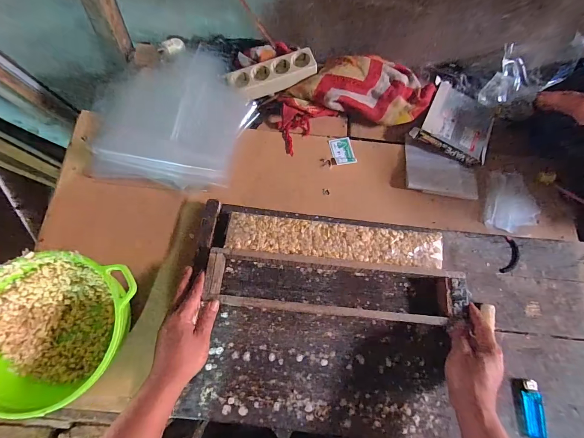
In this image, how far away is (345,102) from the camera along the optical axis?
0.600m

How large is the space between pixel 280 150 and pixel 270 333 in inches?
13.94

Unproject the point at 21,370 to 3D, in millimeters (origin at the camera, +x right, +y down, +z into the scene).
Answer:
(-403, 226, 435)

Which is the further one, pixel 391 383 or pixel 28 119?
pixel 28 119

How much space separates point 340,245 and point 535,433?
0.415 m

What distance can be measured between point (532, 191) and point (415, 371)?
464mm

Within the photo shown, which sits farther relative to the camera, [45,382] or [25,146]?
[25,146]

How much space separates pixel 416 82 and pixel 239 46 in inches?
15.24

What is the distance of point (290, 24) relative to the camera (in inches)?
23.09

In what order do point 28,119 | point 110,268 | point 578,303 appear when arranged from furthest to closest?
point 28,119
point 578,303
point 110,268

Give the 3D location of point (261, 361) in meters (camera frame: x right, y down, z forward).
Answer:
(-0.049, 0.229, 0.468)

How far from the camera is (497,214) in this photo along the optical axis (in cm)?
59.1

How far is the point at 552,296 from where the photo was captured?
0.523m

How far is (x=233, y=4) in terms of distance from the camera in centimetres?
56.4

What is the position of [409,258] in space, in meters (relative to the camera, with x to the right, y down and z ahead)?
(0.200, 0.067, 0.497)

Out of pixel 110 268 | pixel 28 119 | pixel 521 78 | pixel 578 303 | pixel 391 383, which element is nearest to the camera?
pixel 110 268

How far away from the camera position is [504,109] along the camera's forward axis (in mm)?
661

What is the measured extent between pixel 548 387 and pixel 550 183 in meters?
0.386

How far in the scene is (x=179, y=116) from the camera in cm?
57.7

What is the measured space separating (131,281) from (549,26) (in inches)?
32.62

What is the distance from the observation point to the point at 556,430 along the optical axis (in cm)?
45.8

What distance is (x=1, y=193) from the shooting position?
144.7 cm
